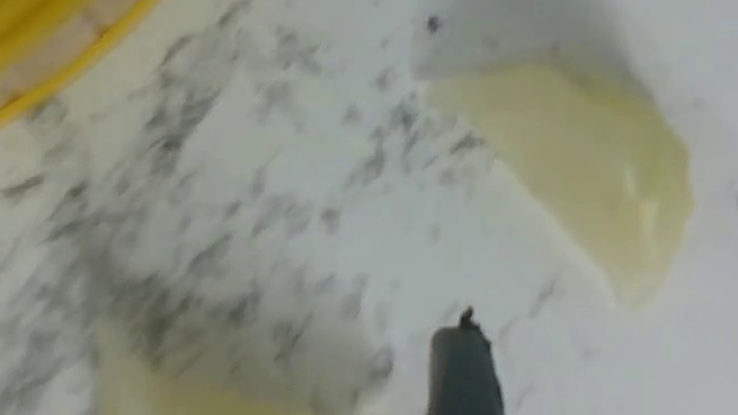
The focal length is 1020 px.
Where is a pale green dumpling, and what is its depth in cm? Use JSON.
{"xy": [584, 140], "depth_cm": 20.4}
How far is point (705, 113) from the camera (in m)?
0.21
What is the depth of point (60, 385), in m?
0.20
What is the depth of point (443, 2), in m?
0.21
